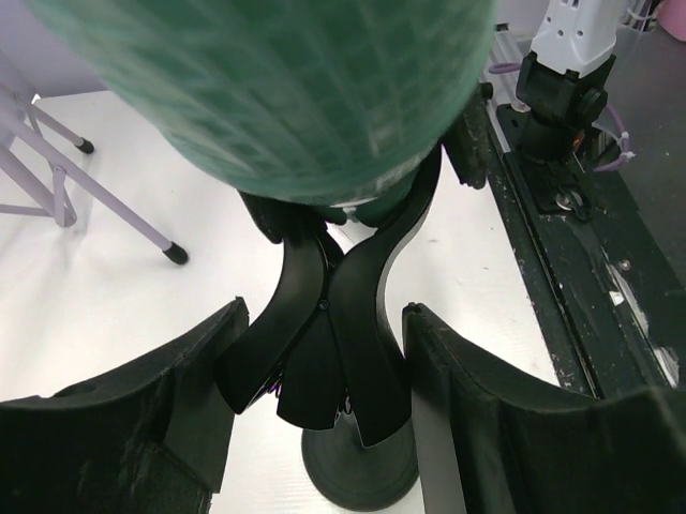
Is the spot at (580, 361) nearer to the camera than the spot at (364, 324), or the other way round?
spot at (364, 324)
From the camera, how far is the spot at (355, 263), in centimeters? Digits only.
11.1
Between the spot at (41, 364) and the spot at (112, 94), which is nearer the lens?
spot at (41, 364)
